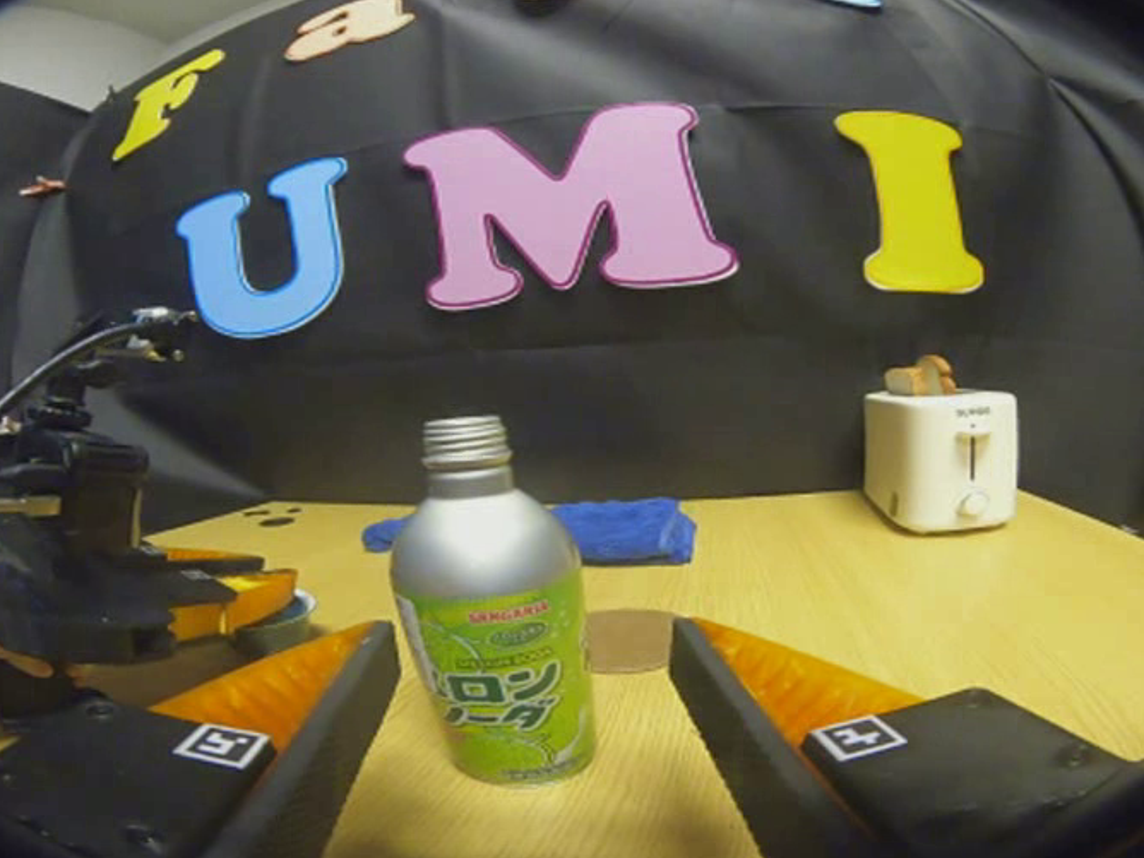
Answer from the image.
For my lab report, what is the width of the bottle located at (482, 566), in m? 0.063 m
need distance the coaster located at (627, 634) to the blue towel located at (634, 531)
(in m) 0.193 m
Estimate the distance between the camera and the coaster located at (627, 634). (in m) 0.332 m
